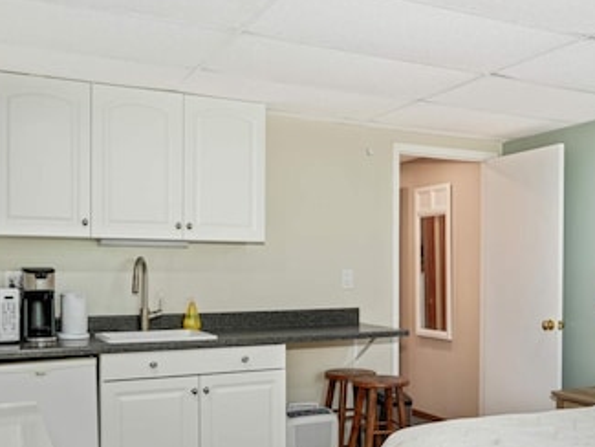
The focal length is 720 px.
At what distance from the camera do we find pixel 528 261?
459 cm

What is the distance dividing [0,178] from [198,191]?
96 cm

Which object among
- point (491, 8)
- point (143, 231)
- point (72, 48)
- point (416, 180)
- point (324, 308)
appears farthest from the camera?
point (416, 180)

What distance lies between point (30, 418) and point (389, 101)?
254 cm

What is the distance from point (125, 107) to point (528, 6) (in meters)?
2.14

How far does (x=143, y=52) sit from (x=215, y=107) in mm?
840

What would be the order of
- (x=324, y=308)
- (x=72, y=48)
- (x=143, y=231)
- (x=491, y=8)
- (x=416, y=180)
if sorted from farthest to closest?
(x=416, y=180), (x=324, y=308), (x=143, y=231), (x=72, y=48), (x=491, y=8)

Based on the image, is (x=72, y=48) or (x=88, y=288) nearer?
(x=72, y=48)

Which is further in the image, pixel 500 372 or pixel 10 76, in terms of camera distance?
pixel 500 372

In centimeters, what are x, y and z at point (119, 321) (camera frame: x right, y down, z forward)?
(-97, 54, 401)

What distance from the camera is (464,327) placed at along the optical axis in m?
5.64

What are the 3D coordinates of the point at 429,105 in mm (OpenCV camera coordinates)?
(751, -667, 4061)

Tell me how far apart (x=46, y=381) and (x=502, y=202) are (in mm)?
3089

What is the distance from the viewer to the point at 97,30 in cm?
294

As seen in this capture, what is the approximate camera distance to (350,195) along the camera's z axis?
4689mm

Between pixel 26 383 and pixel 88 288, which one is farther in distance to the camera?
pixel 88 288

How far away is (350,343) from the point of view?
4.54 meters

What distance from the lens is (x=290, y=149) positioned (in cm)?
450

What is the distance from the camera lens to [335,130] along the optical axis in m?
4.65

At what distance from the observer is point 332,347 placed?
14.8 feet

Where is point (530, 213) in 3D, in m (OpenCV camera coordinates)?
(1.52, -0.07, 4.59)

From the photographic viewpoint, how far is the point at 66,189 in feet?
12.1

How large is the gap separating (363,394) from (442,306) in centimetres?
188
